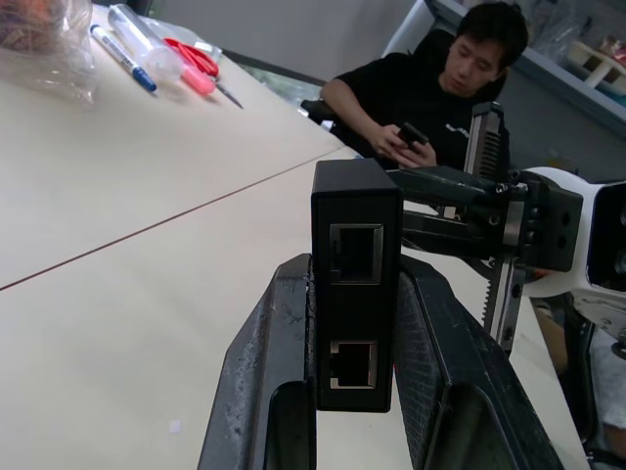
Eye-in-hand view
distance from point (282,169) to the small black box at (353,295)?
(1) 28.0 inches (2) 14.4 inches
2
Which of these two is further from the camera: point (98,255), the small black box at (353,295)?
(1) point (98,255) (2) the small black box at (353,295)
1
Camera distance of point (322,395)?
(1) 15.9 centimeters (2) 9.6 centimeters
2
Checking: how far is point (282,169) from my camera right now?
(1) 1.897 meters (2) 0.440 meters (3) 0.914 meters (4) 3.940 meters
2
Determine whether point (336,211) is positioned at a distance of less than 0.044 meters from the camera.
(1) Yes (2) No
2
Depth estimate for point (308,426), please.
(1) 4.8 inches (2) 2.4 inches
2
